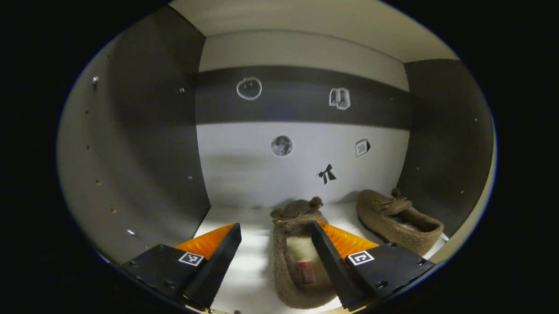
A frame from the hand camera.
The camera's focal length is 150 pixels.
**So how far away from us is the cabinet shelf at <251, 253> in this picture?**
Depth: 183 millimetres.

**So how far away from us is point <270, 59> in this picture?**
Depth: 214 millimetres.

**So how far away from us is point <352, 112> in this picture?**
Depth: 253 millimetres.

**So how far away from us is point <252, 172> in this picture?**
Depth: 283 millimetres.

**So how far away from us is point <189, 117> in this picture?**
Depth: 214 millimetres.

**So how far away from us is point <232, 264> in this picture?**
Depth: 155 millimetres.

